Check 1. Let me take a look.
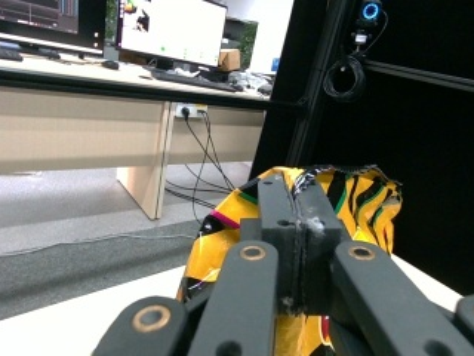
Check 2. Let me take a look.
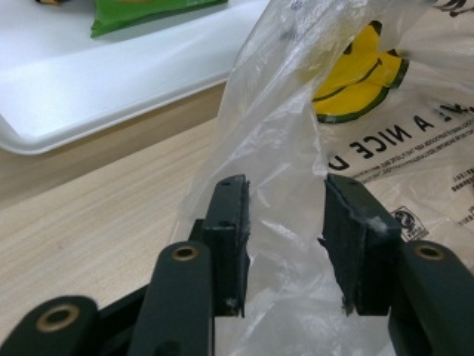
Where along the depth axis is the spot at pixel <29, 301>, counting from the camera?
0.14 meters.

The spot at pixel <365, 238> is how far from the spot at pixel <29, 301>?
0.14 meters.

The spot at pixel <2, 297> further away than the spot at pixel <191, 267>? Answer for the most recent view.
Yes.

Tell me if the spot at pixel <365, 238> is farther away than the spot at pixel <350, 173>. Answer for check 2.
No.

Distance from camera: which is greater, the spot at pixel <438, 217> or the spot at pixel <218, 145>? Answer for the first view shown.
The spot at pixel <218, 145>.

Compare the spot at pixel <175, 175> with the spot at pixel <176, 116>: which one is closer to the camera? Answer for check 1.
The spot at pixel <176, 116>.

